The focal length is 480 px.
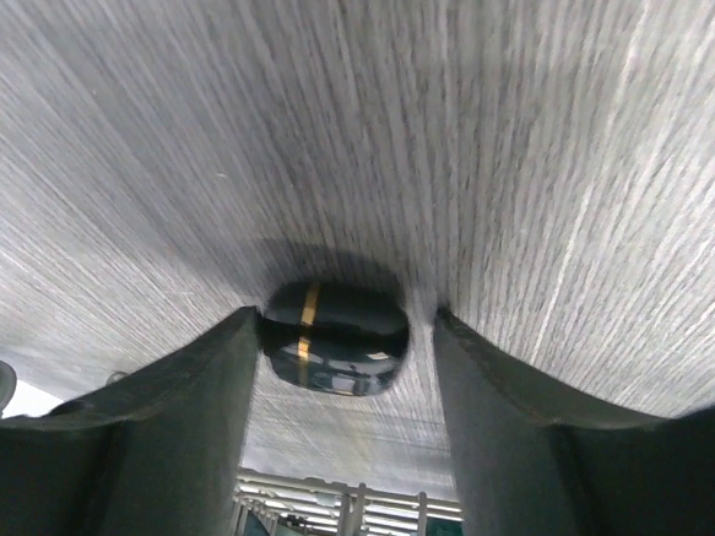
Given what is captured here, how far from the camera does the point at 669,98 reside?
7.4 cm

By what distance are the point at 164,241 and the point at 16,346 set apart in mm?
185

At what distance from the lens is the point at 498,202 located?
0.328 ft

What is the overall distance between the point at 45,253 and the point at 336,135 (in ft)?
0.38

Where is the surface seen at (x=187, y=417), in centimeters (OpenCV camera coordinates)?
(-3.0, 2.6, 8.3)

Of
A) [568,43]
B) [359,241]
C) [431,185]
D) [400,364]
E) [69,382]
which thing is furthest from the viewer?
[69,382]

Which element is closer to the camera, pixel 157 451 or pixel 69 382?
pixel 157 451

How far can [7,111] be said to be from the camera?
0.10 meters

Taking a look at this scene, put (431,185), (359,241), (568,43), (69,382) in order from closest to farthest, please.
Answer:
(568,43) → (431,185) → (359,241) → (69,382)

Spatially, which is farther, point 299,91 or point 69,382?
point 69,382

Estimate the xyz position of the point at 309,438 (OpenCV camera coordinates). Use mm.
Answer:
(-33, 118, 332)

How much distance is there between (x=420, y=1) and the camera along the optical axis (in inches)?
2.64

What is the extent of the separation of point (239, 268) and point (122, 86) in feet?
0.21

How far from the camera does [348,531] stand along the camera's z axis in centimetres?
21.5

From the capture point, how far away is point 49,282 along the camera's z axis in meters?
0.17

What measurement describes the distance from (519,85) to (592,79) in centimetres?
1.1

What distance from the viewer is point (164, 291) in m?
0.16

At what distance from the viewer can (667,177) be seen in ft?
0.28

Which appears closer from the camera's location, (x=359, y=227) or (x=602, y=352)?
(x=359, y=227)

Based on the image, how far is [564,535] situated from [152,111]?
0.325 ft

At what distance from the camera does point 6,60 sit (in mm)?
87

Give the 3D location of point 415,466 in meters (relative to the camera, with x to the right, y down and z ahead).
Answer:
(0.042, 0.147, 0.355)

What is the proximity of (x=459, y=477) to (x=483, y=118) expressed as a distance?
80mm
